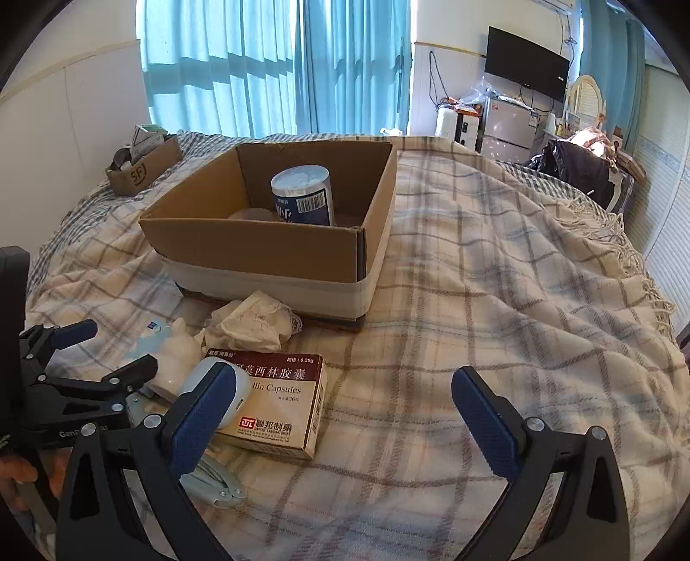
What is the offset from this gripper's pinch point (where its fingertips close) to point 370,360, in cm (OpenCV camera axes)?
(2.0, 2.1, 8.3)

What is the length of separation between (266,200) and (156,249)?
0.189 metres

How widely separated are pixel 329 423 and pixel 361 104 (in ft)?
7.914

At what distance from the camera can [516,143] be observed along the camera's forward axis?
139.4 cm

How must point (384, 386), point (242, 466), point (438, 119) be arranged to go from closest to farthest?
1. point (242, 466)
2. point (384, 386)
3. point (438, 119)

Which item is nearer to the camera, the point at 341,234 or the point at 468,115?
the point at 341,234

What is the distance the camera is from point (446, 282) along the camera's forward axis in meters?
0.257

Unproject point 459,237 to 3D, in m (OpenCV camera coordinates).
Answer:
(0.143, -0.066, 0.307)

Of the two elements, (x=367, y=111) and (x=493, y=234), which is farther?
(x=367, y=111)

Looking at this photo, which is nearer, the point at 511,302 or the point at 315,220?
the point at 511,302

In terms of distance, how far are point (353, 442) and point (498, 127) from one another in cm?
202.1

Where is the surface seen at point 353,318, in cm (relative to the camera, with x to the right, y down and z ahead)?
(0.7, 2.3, 21.7)

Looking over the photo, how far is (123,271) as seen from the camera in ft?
0.882

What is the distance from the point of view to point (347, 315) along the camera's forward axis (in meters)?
0.214

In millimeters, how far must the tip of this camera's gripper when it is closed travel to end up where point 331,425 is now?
79

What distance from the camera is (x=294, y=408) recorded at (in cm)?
16.0

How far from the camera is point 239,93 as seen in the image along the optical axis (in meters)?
1.140

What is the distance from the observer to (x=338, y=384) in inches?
7.97

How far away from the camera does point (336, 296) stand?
19.7 cm

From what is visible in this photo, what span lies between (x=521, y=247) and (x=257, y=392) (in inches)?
12.86

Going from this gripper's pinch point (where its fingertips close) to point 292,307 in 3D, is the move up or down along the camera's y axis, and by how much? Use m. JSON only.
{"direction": "up", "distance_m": 0.022}

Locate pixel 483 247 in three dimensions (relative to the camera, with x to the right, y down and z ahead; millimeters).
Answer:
(160, -50, 276)

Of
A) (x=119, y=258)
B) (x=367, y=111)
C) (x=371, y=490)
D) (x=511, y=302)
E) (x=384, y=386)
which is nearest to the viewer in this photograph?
(x=371, y=490)

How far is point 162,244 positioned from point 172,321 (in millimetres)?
94

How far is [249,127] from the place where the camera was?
1358 mm

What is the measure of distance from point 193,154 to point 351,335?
0.724 m

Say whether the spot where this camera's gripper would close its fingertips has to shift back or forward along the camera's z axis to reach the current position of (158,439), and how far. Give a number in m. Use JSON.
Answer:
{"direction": "back", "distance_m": 0.075}
